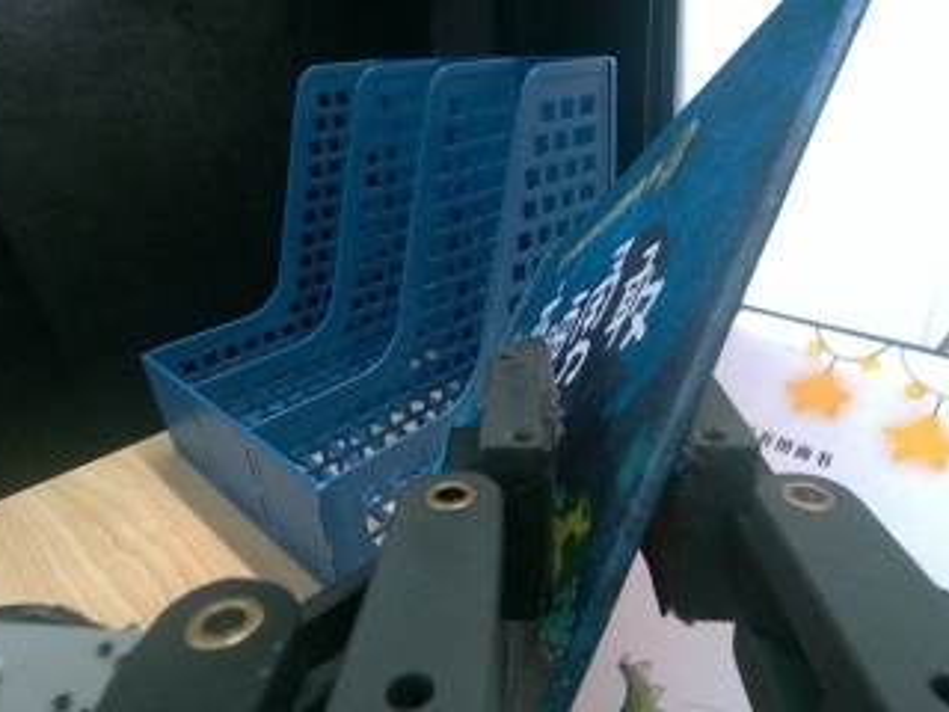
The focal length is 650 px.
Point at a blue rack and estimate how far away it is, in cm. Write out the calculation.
Location: (387, 357)
Endpoints: (229, 493), (500, 61)
Size in pixels = √((500 − 229)² + (493 − 61)²) = 510 px
Actual size ≈ 34.9 cm
Depth = focal length × actual size ÷ size in pixels = 650 × 34.9 ÷ 510 = 44.5 cm
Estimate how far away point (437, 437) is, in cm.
38.8
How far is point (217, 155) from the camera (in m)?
1.175
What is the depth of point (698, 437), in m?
0.076
